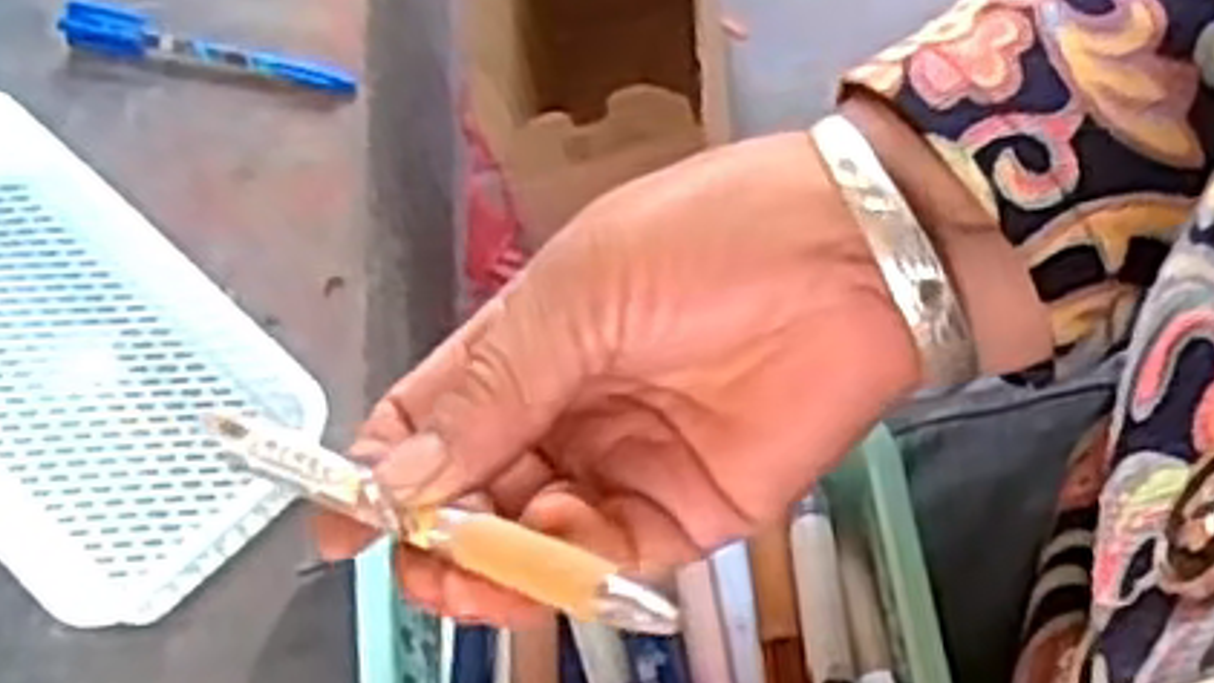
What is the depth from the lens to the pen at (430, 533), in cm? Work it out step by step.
Opposite edges: (217, 440), (678, 625)
Actual size across the line of sight ≈ 9.3 cm
Size in the image = √((678 - 217)² + (625 - 440)²) = 497 px
Focal length ≈ 1680 px
Distance from the camera = focal length · actual size / size in the image = 1680 · 9.3 / 497 = 31.4 cm
